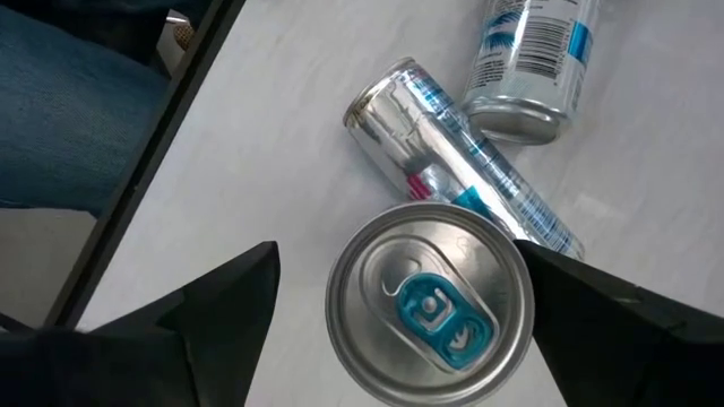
the drink can @ [444, 164] left or right of hand	right
remaining TCP advance to the drink can @ [444, 164]	86 mm
